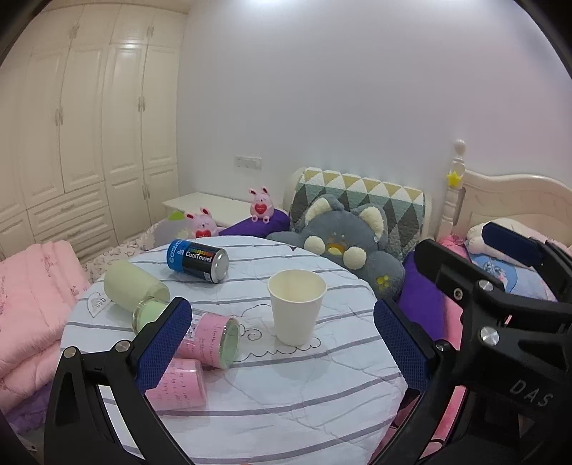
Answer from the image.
Tell me which of the pink cup near (181, 383) and the white paper cup near (296, 307) sits nearer to the lens.

The pink cup.

How much is the width of the blue CoolTowel can in cm?

6.4 centimeters.

hey which is further back, the blue CoolTowel can or the round worktop

The blue CoolTowel can.

If I'm looking through this camera, how far away is the pale green cap in cm?

26.8 centimeters.

